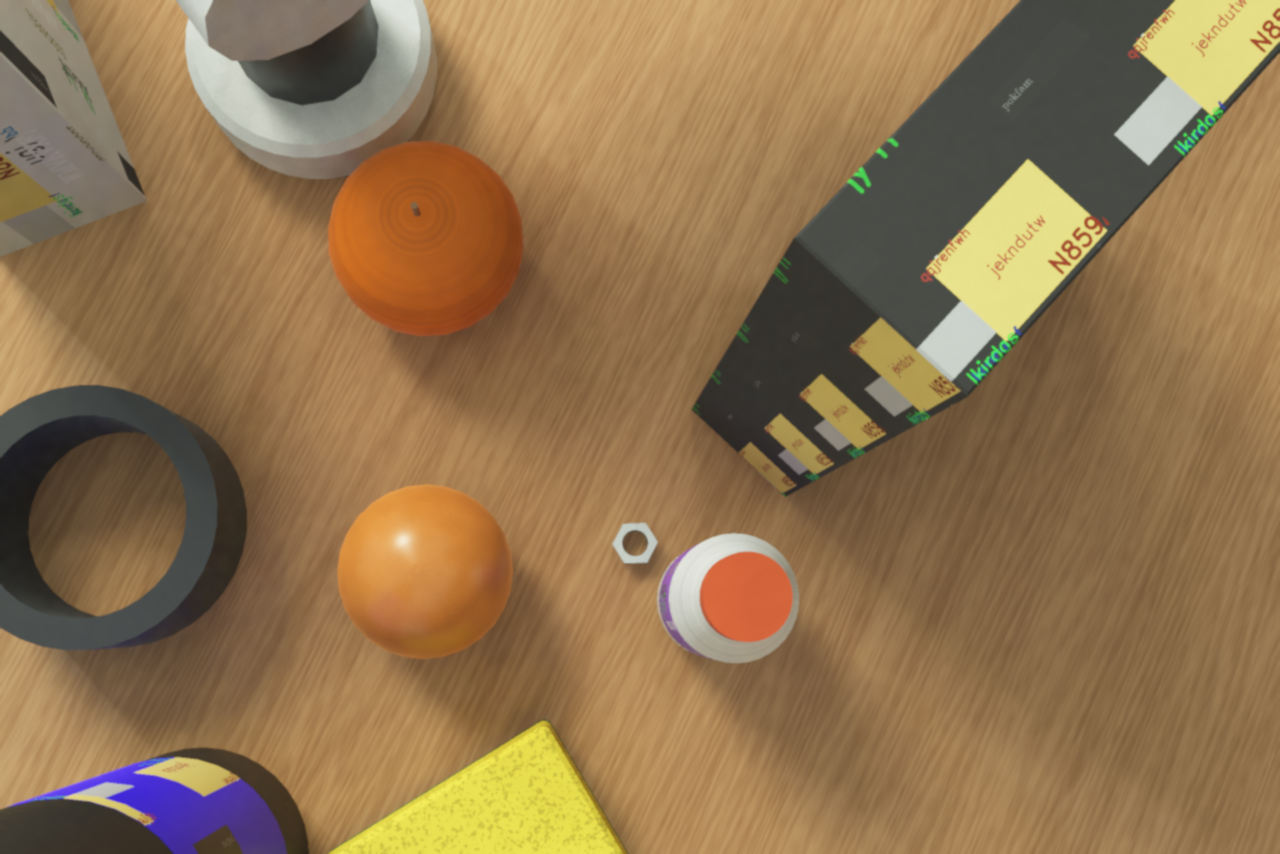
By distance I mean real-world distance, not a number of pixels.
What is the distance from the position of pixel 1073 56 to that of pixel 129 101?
1.355 ft

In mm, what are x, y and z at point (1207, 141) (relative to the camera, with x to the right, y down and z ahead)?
(251, -126, 602)

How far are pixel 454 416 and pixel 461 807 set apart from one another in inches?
6.24

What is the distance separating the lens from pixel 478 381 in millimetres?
570

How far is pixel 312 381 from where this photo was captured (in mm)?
566

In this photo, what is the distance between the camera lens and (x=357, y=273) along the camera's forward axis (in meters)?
0.515

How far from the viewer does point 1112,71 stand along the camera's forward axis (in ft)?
1.058

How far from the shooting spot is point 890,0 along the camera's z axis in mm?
603

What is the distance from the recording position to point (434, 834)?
1.659ft

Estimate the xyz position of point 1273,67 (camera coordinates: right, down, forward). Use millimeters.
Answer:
(284, -161, 609)

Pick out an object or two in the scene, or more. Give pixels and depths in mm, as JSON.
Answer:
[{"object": "ball", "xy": [425, 571], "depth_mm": 492}, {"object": "box", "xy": [975, 221], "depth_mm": 316}]

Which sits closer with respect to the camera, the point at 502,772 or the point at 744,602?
the point at 744,602

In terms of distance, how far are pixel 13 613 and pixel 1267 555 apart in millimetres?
503

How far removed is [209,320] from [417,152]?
0.123m

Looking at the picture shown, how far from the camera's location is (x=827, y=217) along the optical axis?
0.314 metres

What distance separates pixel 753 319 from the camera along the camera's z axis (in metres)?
0.393

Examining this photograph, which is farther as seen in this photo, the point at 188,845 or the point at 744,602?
the point at 744,602

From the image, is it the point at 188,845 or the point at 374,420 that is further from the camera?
the point at 374,420
